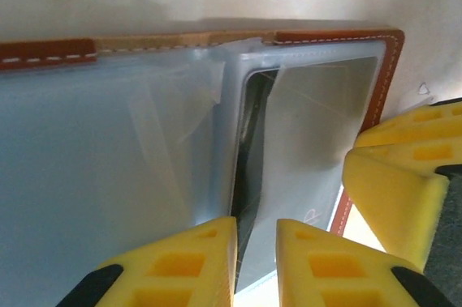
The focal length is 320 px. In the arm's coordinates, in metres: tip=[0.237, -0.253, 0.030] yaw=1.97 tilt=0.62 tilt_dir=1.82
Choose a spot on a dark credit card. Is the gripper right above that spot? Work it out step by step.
Dark credit card: at (246, 163)
Where the gripper would land: (239, 212)
Gap right in the image: about 0.003 m
Gap up in the image: about 0.018 m
Image right, in the arm's axes = (cos(yaw), sin(yaw)) = (cos(1.97), sin(1.97)) = (-0.389, 0.921)
Image up, in the arm's axes = (-sin(yaw), cos(yaw)) = (-0.921, -0.389)
Move = gap right * image right + gap up * image up = 0.003 * (-0.389, 0.921) + 0.018 * (-0.921, -0.389) = (-0.018, -0.004) m
Goal = tip + move = (0.237, -0.253) + (-0.018, -0.004) = (0.219, -0.257) m
Distance to move = sqrt((-0.018)^2 + (-0.004)^2) = 0.018 m
Lined up (within 0.02 m)? 0.018 < 0.02, so yes
